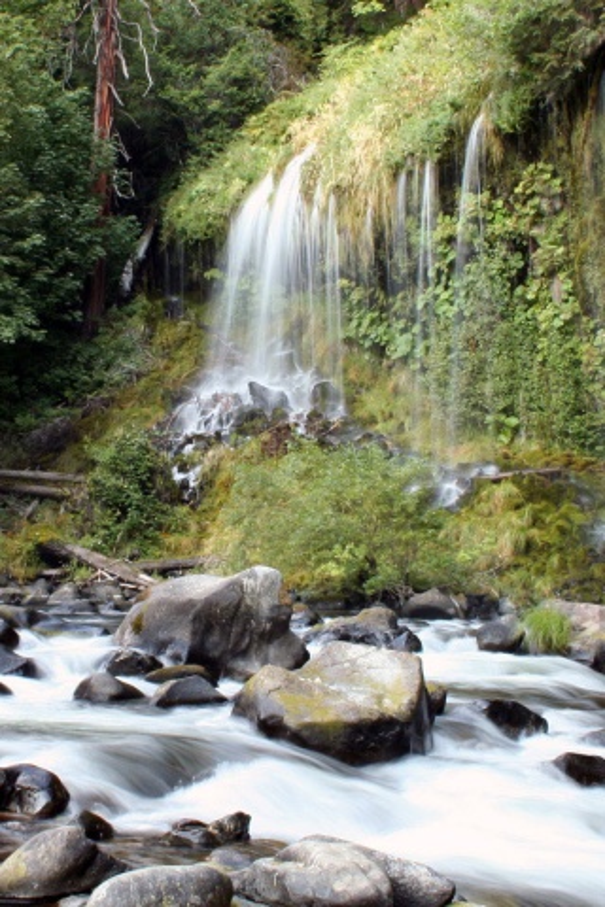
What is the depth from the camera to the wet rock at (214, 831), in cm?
462.5
